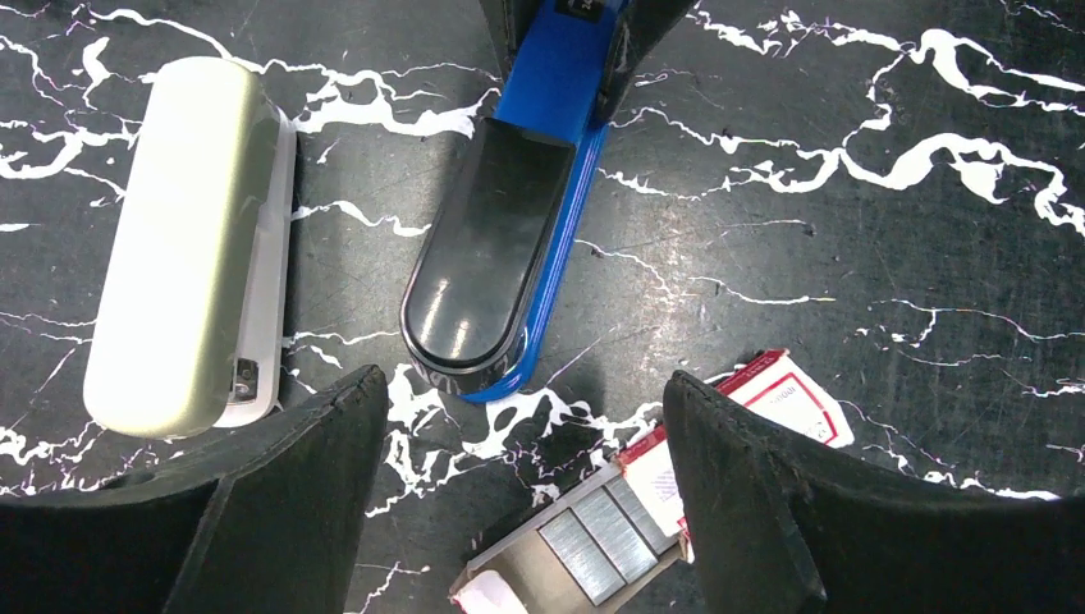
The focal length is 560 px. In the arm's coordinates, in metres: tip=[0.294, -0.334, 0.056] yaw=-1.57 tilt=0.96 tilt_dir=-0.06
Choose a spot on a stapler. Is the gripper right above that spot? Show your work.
Stapler: pixel (186, 348)
Going straight down, the gripper lands at: (515, 373)
Gap right in the picture ≈ -0.083 m
Gap up in the picture ≈ 0.007 m
Picture right, in the arm's axes = (cos(yaw), sin(yaw)) = (cos(-1.57), sin(-1.57)) = (0.001, -1.000)
Picture up, in the arm's axes = (-sin(yaw), cos(yaw)) = (1.000, 0.001)
Move = gap right × picture right + gap up × picture up = -0.083 × (0.001, -1.000) + 0.007 × (1.000, 0.001) = (0.007, 0.083) m
New position = tip + move = (0.294, -0.334) + (0.007, 0.083) = (0.301, -0.251) m
Length of the move = √(0.007² + 0.083²) = 0.083 m
Lined up (within 0.02 m)? 0.083 ≥ 0.02, so no
